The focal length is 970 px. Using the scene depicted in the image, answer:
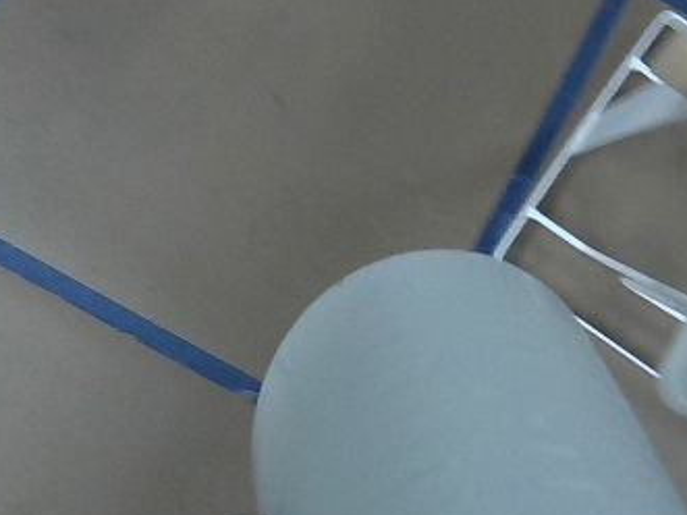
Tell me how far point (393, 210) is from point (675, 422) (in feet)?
0.503

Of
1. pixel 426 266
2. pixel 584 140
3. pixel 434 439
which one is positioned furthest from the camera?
pixel 584 140

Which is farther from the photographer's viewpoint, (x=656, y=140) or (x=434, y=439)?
(x=656, y=140)

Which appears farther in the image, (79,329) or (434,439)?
(79,329)

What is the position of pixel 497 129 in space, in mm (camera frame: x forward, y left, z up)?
(414, -67, 55)

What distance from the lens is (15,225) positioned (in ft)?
1.395

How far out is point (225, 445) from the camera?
1.390 ft

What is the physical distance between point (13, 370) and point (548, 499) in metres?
0.350

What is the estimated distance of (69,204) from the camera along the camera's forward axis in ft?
1.391

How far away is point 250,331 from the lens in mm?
422

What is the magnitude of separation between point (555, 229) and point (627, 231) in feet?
0.108

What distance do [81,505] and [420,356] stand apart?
317mm

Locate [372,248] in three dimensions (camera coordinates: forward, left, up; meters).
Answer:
(0.418, -0.013, 0.004)

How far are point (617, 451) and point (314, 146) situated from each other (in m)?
0.301

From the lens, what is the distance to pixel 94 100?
0.422m

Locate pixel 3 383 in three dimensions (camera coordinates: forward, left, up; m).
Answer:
(0.427, 0.145, -0.053)

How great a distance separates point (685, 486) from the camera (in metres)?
0.415

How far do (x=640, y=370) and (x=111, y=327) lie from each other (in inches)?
9.01

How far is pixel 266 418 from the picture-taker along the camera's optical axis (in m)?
0.172

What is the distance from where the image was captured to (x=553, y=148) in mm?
413

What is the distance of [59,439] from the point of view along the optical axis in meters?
0.427

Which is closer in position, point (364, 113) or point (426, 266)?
point (426, 266)

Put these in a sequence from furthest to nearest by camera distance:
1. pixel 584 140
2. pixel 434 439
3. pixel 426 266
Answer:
pixel 584 140 > pixel 426 266 > pixel 434 439
